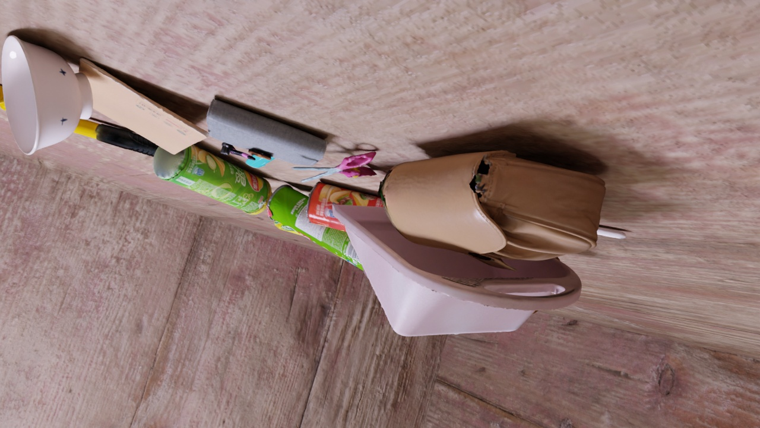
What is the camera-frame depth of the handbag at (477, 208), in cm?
51.2
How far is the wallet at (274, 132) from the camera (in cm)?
62.7
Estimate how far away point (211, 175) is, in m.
0.873
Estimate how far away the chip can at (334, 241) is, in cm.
94.9
